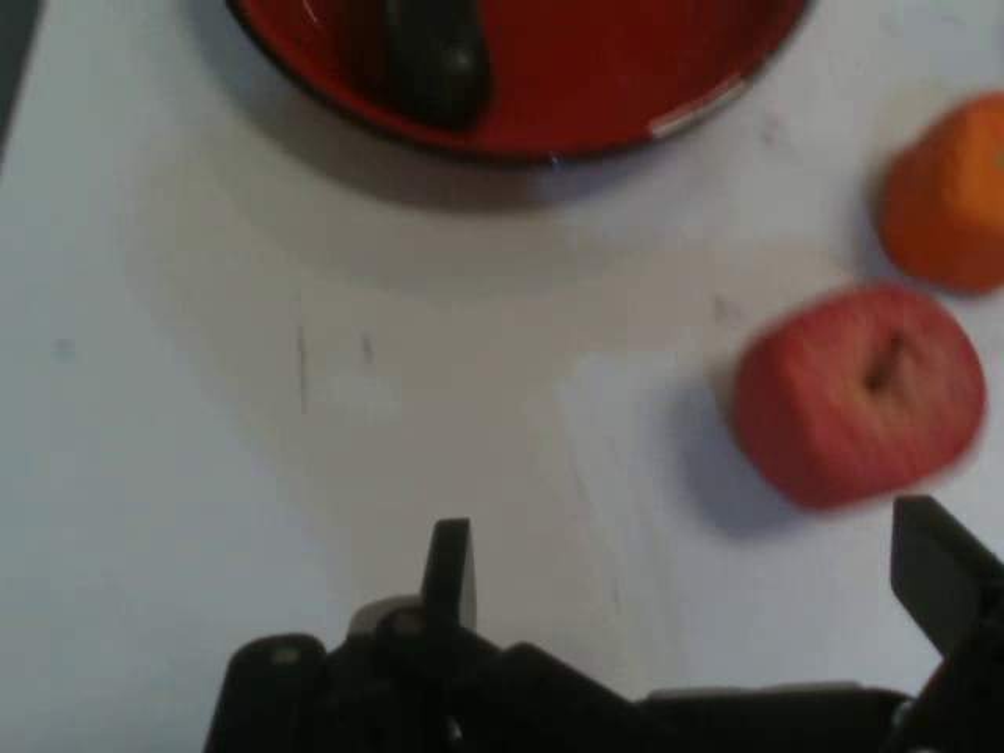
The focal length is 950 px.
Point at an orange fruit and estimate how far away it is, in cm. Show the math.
Location: (946, 195)
Edge pixels: (939, 120), (939, 286)
Size in the image = 286 - 120 = 166 px
Real size ~ 5.8 cm
Distance from the camera = focal length * real size / size in the image = 950 * 5.8 / 166 = 33.2 cm
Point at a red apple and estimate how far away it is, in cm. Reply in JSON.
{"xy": [860, 392], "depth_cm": 28.3}
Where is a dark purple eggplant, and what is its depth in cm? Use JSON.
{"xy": [430, 57], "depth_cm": 33.1}
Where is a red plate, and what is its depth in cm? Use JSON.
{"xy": [628, 94], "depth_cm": 36.7}
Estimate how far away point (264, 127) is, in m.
0.361
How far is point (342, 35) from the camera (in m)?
0.371
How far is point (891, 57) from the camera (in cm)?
37.9
